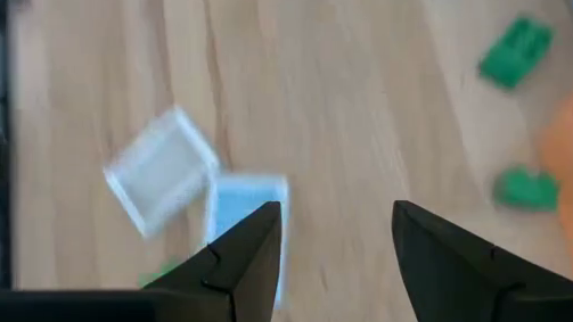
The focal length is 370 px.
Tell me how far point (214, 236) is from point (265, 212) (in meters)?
0.212

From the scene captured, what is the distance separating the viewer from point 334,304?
0.281 m

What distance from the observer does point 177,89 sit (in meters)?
0.347

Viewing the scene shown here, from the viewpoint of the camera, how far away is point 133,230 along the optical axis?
33.4 centimetres

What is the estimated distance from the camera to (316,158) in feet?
0.994

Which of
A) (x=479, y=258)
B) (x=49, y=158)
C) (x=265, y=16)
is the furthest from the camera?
(x=49, y=158)

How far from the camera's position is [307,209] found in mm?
298

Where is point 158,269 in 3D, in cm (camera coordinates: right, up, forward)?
(-11.0, -9.3, 32.2)

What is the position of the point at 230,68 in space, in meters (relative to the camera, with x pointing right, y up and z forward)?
(-0.051, 0.084, 0.336)

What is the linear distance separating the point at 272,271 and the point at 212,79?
27.8cm

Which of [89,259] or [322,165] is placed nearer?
[322,165]

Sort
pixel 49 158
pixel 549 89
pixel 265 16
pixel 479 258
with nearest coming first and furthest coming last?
pixel 479 258, pixel 549 89, pixel 265 16, pixel 49 158

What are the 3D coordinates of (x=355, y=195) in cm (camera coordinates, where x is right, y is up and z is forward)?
(5.5, -2.7, 29.0)

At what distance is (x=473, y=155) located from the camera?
0.895 ft

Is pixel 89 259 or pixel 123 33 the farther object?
pixel 123 33

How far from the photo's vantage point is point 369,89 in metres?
0.301

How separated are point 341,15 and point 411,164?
0.473 ft

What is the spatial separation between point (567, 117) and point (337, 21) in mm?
190

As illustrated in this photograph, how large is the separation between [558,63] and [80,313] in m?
0.336

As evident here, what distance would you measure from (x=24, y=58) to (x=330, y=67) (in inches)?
13.16

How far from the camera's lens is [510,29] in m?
0.262

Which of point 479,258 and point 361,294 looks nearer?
point 479,258

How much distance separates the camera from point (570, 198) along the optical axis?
22.5 centimetres
